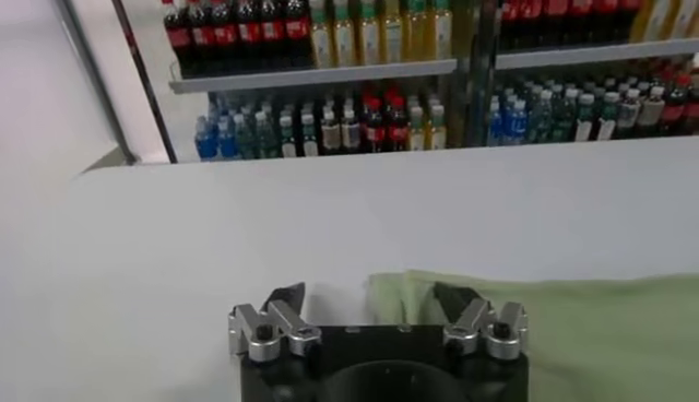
Query: camera to point <452, 122> distance pls
Result: 1.198 metres
Query: Which one is closer to the lens, point <639, 127> or point <470, 165>, in this image?
Result: Point <470, 165>
Query: Find out if point <478, 128> is farther than 0.69 metres from the camera
Write 1 for yes and 0 for no.
Result: 1
Query: Need to know if point <312, 63> is further from the camera than point <276, 244>. Write 1 for yes and 0 for no.
Result: 1
Query: What is the Euclidean distance between point <276, 244> and point <478, 128>?
Result: 1.030 metres
Query: How far is point <425, 131> from where the picture was taken?
Result: 1.221 metres
